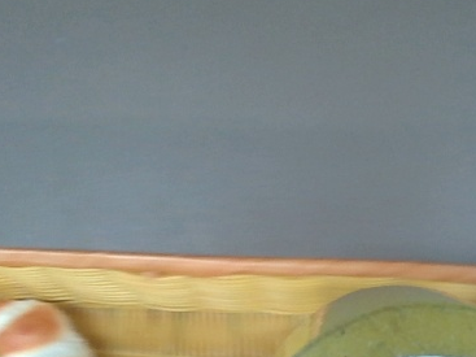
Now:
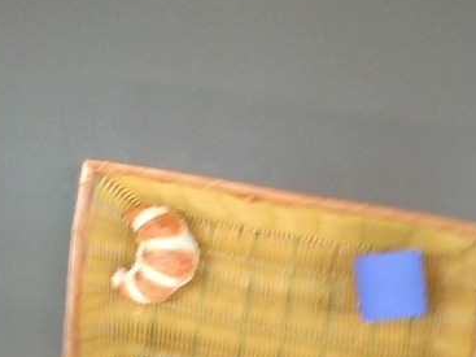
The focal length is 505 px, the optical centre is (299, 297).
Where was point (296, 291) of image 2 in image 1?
out of view
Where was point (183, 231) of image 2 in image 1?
[63, 331]
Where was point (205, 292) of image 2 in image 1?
out of view
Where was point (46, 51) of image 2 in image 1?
out of view
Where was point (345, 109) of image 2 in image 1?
[278, 122]
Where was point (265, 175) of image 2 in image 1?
[177, 230]
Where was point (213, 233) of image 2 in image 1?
[114, 322]
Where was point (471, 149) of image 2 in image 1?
[461, 156]
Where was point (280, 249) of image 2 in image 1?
[214, 332]
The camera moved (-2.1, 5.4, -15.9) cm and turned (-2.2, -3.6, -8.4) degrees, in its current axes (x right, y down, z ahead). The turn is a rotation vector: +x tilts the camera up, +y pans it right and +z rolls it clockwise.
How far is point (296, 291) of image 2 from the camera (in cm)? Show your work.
Same point in image 1: out of view, so can't triangulate
Depth ≈ 52.9 cm
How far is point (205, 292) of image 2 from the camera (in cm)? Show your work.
Same point in image 1: out of view, so can't triangulate
Depth ≈ 53.6 cm
